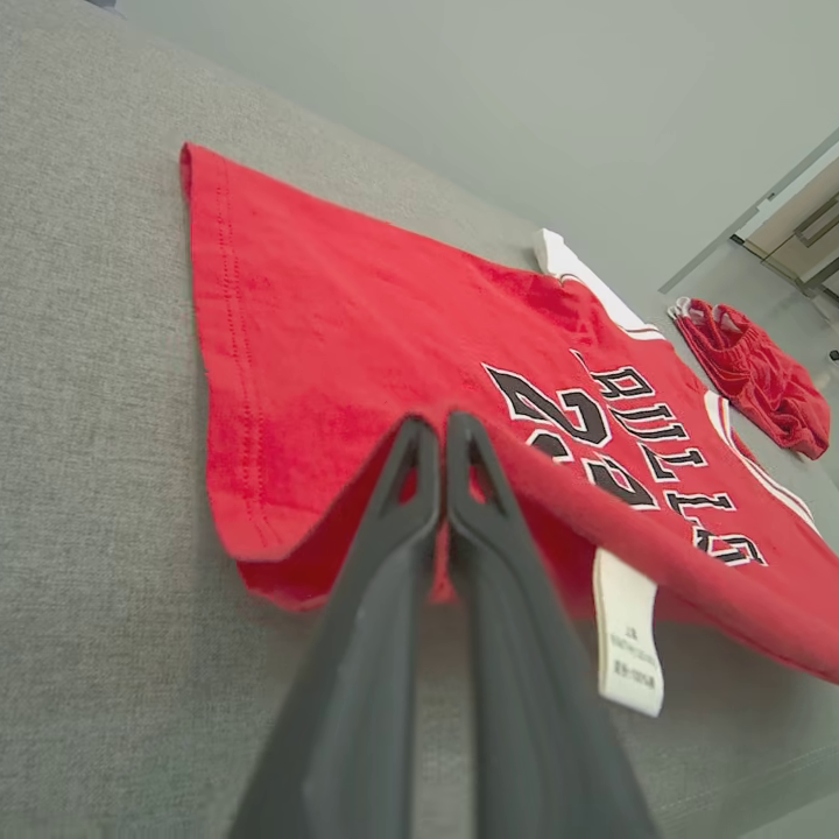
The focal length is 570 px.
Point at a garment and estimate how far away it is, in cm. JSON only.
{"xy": [756, 374], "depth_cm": 52.0}
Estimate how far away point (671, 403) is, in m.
0.38
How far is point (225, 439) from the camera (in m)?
0.19
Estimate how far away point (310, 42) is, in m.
0.63
